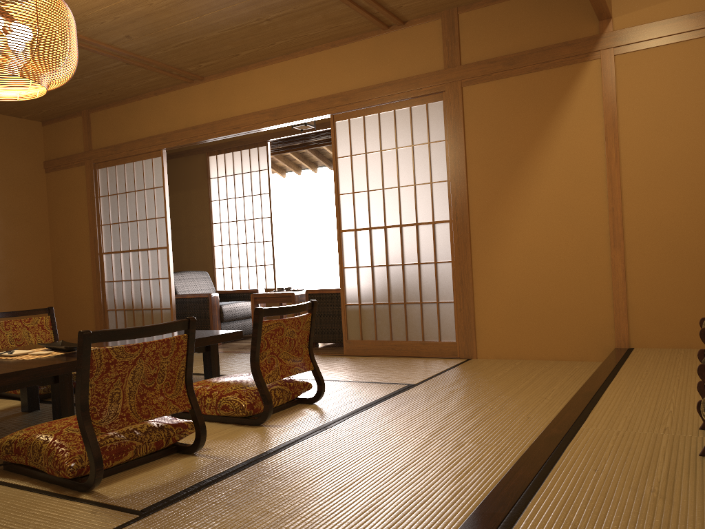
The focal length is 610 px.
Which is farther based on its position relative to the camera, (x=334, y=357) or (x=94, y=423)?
(x=334, y=357)

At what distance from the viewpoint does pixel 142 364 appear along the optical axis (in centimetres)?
220

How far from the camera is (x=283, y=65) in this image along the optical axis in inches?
200

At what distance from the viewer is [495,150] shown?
13.9ft

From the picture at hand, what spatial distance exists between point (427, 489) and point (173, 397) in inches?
40.6

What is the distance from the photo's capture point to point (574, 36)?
395cm

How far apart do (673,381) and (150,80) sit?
4839 millimetres

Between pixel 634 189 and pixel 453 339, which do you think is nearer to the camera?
pixel 634 189

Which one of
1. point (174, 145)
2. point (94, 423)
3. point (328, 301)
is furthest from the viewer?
point (174, 145)

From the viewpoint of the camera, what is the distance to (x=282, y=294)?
232 inches

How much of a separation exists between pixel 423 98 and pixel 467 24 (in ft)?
1.92

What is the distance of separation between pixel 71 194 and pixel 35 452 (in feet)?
16.3

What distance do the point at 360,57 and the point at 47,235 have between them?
415 cm

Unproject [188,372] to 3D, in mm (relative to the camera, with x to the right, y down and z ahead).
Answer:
(-646, 378, 2400)

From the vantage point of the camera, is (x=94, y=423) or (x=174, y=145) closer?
(x=94, y=423)

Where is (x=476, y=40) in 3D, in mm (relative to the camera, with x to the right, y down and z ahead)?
(866, -1650, 4276)

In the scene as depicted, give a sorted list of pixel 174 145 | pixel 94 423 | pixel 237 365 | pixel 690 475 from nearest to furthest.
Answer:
pixel 690 475 → pixel 94 423 → pixel 237 365 → pixel 174 145

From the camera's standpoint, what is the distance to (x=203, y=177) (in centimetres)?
783

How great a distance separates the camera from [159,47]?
4.75 meters

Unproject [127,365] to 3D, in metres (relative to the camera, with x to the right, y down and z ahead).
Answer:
(-0.79, 0.31, 2.15)

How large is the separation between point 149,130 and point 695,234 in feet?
15.6

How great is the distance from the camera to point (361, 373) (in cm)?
403

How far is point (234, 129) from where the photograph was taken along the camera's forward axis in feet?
17.6
